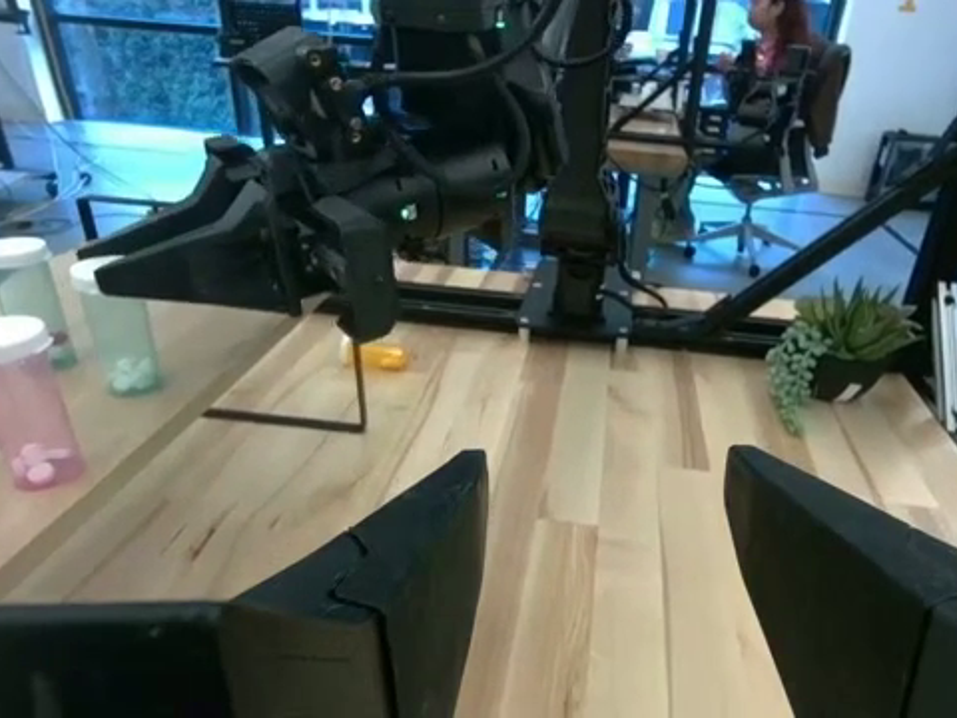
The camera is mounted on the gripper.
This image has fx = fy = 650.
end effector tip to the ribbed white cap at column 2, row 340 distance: 237 mm.
